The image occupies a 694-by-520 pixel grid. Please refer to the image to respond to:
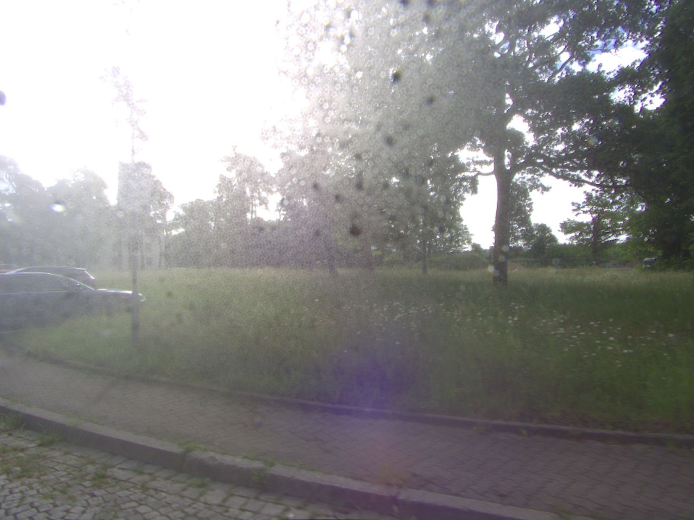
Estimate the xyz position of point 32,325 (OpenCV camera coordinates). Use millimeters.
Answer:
(-6618, 1320, 8545)

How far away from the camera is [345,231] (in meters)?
35.7

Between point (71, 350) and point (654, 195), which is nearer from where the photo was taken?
point (71, 350)

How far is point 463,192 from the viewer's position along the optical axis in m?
23.5

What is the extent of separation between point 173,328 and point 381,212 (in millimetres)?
27573

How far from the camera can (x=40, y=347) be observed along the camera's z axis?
7.05 meters

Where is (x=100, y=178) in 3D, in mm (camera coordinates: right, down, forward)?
(-42341, -13447, 70775)

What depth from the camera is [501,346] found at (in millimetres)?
6050

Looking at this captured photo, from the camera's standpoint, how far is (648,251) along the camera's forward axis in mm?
39025

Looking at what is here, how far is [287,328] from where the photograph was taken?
605 cm

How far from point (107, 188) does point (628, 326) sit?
79.7 metres

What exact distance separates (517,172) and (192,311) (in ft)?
52.5

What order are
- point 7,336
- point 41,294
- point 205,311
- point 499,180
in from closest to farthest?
point 205,311 < point 7,336 < point 41,294 < point 499,180

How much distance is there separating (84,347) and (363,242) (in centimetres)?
3171

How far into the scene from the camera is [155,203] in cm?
668

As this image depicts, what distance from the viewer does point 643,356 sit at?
5.87m

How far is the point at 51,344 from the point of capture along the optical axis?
7.05m

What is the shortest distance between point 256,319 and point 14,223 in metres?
83.2

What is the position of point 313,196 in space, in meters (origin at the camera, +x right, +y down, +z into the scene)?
(-2.38, -4.29, 29.63)

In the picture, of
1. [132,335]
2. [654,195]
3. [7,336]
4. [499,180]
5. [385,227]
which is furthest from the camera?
[385,227]

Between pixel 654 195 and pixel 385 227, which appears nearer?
pixel 654 195

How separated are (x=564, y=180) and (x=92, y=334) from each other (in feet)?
61.9

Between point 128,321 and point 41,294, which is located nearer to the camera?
point 128,321
